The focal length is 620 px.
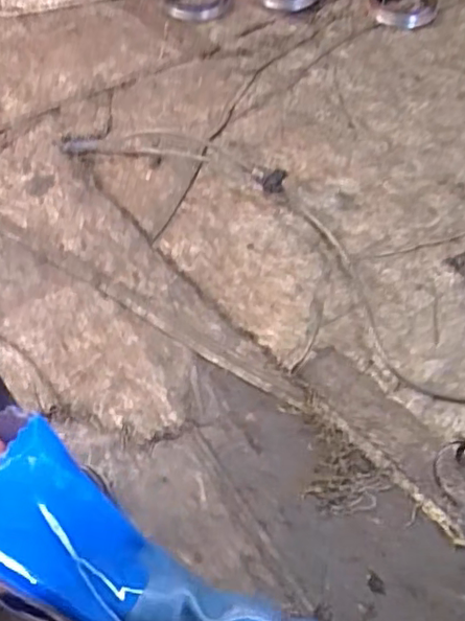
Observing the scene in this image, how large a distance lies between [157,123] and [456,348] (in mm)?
654

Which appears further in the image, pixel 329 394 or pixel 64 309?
pixel 64 309

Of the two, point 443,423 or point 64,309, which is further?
point 64,309

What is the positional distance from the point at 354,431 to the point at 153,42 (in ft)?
3.321

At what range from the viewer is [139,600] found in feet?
1.100

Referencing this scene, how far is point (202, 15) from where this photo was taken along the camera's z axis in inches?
55.29

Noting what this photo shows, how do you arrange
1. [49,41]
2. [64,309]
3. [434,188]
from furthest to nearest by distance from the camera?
[49,41] > [434,188] > [64,309]

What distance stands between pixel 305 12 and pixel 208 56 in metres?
0.231

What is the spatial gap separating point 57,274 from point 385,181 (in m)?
0.563

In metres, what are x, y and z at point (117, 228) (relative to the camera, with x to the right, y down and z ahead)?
(-0.187, -0.134, 1.007)

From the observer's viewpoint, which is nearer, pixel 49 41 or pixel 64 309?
pixel 64 309

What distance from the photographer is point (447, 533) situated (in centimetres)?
72.7

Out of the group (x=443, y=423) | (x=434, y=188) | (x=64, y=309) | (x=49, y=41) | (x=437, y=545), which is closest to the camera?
(x=437, y=545)

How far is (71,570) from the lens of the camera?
32.1cm

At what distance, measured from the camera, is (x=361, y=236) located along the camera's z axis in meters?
0.987

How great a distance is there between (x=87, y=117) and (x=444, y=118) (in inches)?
26.64

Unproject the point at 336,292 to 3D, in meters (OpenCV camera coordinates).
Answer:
(0.155, -0.027, 0.924)

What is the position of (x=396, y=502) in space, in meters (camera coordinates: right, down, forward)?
(0.195, 0.228, 0.747)

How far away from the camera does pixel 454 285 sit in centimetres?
92.7

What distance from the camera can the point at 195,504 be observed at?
75.2 centimetres

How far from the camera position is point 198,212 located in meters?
1.032

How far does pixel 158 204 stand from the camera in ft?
3.469

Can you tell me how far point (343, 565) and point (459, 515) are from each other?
14.8cm
